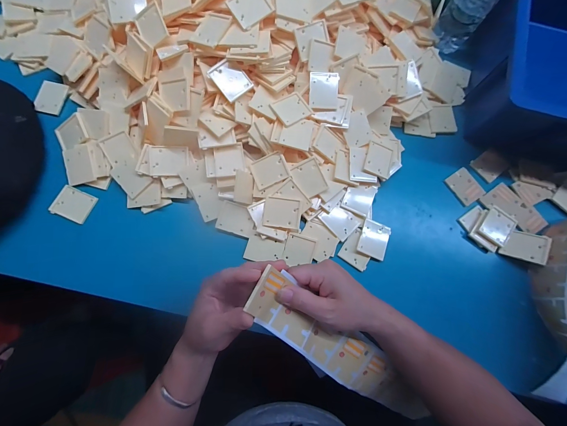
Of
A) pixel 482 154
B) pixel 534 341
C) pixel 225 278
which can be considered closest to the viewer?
pixel 225 278

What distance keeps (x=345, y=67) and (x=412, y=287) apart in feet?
1.096

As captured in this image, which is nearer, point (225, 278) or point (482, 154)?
point (225, 278)

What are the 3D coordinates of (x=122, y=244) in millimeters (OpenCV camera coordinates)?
(-224, 44, 357)

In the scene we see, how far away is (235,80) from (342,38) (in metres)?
0.167

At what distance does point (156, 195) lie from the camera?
36.0 centimetres

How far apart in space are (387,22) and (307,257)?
0.399 meters

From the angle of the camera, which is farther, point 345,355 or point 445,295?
point 445,295

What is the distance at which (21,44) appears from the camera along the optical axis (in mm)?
409

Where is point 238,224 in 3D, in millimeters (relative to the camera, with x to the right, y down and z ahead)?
(-63, 16, 361)

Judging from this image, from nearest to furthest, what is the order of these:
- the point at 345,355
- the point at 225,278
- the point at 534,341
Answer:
the point at 225,278
the point at 345,355
the point at 534,341

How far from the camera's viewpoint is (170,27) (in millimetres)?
353

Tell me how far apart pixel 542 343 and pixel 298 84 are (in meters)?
0.488

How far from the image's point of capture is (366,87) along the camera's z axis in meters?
0.372

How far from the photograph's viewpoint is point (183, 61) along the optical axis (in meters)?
0.345

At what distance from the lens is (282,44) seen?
358mm

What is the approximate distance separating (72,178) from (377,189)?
17.30 inches

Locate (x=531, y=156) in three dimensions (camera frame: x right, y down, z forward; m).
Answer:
(0.376, -0.086, 0.388)

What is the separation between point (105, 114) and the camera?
364 millimetres

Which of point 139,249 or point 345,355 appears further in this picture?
point 139,249

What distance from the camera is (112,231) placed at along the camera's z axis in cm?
35.9

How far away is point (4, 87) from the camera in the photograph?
377 mm

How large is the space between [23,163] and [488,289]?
682mm
